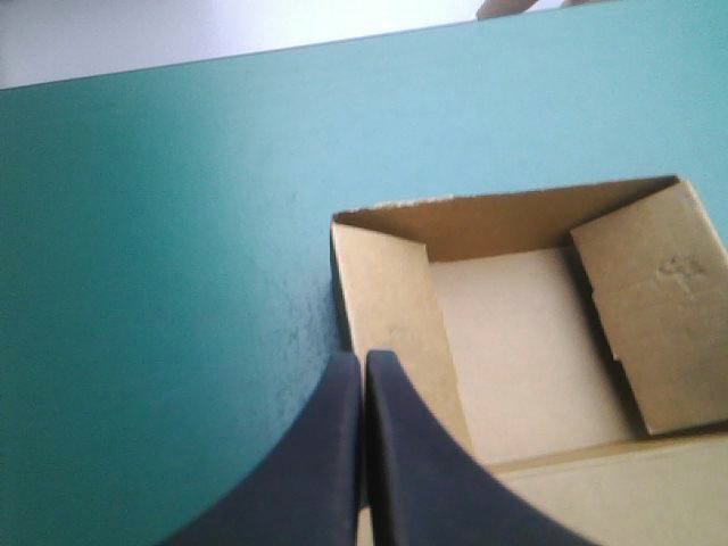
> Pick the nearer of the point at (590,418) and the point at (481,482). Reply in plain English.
the point at (481,482)
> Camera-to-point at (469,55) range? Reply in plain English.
Maybe 58.0 cm.
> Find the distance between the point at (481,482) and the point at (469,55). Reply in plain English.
Best guess: 56.5 cm.
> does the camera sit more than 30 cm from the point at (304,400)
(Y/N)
Y
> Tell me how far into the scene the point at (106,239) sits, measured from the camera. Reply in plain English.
I'd say 49.8 cm.
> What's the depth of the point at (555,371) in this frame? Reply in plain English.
43.8 cm or so.
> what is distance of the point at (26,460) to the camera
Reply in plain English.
Depth: 41.9 cm.
